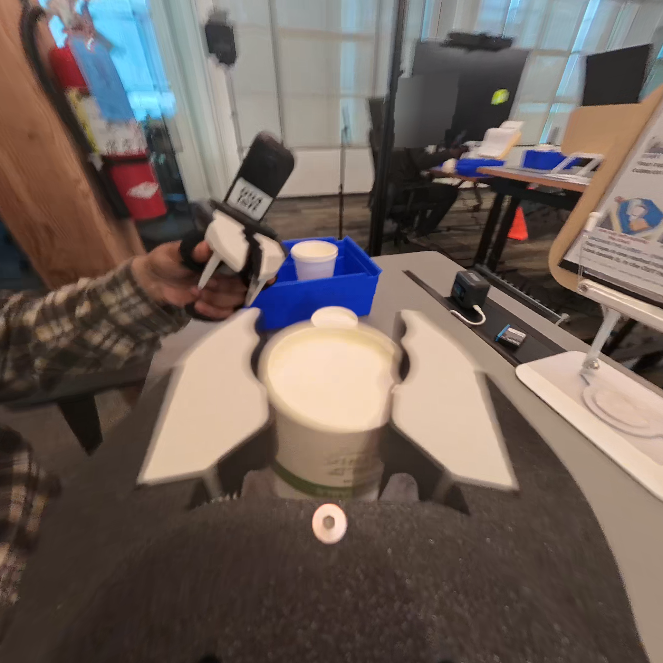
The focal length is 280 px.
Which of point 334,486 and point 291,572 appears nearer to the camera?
point 291,572

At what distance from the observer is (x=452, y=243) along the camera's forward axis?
3128mm

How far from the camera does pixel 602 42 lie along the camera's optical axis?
479.7 cm

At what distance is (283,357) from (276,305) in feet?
1.330

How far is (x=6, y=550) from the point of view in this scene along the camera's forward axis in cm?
27.2

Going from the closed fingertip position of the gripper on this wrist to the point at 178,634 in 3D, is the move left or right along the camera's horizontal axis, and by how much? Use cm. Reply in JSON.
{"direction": "left", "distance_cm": 2.1}

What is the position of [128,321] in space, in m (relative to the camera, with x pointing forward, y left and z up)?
(0.317, 0.231, 0.012)

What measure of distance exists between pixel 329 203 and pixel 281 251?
492.4 cm

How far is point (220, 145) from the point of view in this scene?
4042 millimetres

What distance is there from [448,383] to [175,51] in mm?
5156

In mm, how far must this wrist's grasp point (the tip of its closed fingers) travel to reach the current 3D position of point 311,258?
401

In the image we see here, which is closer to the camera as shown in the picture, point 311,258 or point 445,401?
point 445,401

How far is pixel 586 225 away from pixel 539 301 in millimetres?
2067

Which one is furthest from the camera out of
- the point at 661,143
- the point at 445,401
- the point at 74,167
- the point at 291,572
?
the point at 74,167

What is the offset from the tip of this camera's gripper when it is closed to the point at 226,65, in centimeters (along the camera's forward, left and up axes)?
(250.1, 99.7, 252.1)

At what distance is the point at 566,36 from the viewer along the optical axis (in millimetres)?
4641

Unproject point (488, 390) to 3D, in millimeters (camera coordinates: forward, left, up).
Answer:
(83, -47, -17)

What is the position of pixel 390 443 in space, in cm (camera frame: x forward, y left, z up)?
(7.2, -1.5, -2.9)

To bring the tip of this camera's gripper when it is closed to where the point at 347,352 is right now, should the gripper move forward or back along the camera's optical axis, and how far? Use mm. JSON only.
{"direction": "back", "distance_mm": 33}

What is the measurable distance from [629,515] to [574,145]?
2130 mm

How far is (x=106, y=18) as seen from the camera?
3.098m

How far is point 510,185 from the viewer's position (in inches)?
73.30

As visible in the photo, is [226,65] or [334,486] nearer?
[334,486]

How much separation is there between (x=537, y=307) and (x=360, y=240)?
6.157 ft

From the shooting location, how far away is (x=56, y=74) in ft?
1.665

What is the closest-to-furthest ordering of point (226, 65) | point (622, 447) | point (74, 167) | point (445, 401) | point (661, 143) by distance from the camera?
point (445, 401), point (661, 143), point (622, 447), point (74, 167), point (226, 65)

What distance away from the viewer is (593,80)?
1.414m
